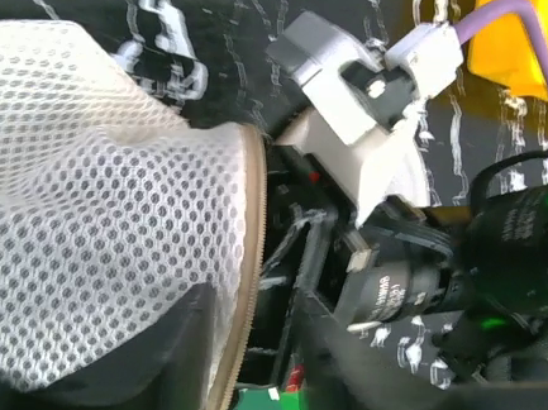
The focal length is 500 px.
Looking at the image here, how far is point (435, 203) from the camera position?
1.306 ft

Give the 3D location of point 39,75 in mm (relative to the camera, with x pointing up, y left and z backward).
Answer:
(51, 92, -193)

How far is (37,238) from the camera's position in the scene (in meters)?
0.145

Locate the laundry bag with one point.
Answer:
[18,201]

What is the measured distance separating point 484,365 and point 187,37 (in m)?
0.226

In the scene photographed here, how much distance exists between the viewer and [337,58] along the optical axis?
6.62 inches

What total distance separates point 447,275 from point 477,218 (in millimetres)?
29

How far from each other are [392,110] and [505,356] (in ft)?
0.476

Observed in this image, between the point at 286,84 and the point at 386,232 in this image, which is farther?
the point at 286,84

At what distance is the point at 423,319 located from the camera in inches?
15.92

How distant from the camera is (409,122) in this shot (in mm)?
183

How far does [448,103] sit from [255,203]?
28.7 centimetres

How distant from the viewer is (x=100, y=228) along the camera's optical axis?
0.147 metres

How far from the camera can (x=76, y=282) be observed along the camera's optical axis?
14.4cm

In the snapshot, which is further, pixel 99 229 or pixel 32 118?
pixel 32 118

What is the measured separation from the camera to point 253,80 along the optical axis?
0.944 feet

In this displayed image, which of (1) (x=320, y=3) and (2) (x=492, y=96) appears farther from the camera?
(2) (x=492, y=96)

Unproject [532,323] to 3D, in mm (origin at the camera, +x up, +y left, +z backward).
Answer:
(-55, -121, -230)
